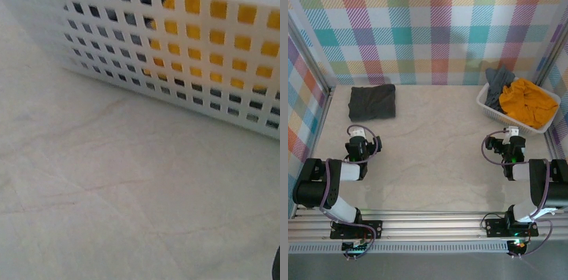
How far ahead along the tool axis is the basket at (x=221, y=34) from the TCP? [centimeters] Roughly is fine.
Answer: ~7 cm.
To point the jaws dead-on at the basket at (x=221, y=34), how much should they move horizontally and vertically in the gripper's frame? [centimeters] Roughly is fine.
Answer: Right: 4 cm / up: 6 cm.
